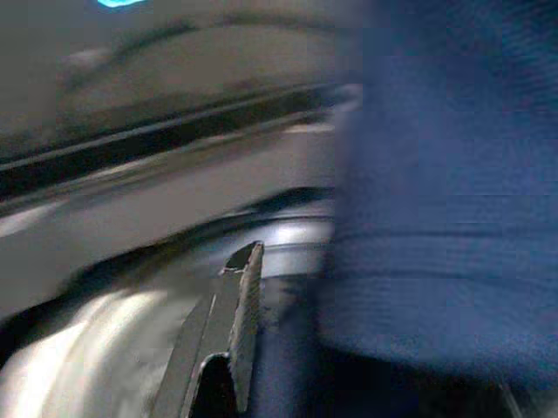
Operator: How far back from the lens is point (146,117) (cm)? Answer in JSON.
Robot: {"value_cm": 29}
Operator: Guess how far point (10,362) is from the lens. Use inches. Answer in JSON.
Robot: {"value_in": 11}
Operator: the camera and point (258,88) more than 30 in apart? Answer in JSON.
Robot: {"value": false}
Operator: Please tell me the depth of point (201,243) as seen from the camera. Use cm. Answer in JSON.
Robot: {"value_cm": 34}
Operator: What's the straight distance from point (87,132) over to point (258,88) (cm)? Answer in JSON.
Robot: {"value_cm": 15}
